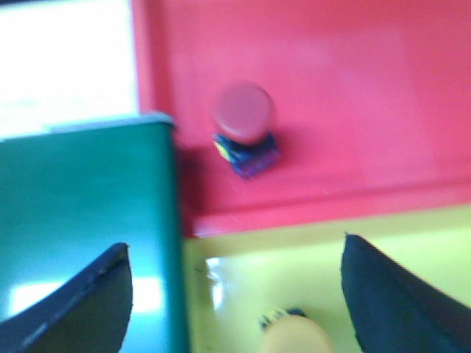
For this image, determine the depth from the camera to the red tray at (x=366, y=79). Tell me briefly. Somewhere near 302 mm.
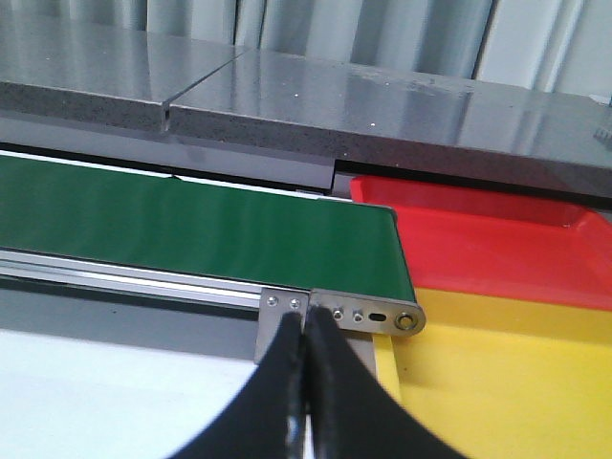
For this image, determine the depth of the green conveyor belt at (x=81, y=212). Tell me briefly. Somewhere near 379 mm.
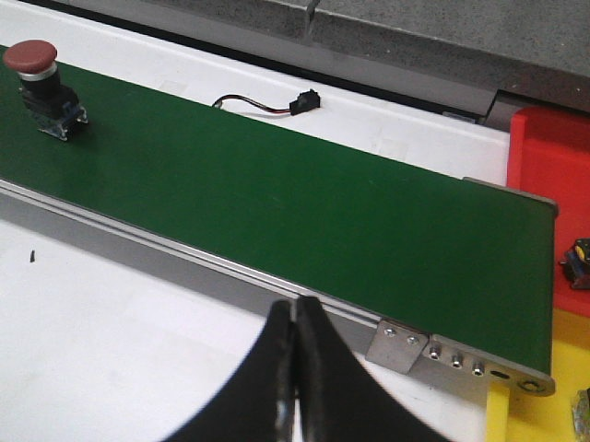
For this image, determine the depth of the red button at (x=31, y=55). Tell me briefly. Somewhere near 331 mm.
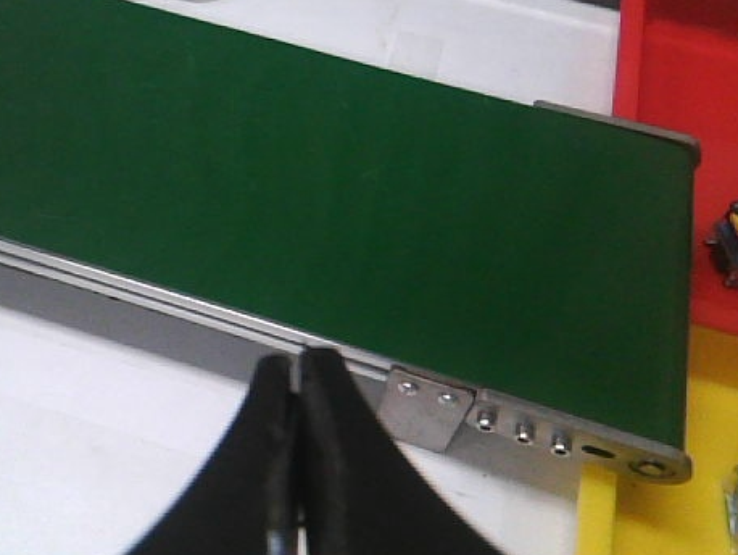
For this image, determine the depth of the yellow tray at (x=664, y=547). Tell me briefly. Somewhere near 335 mm.
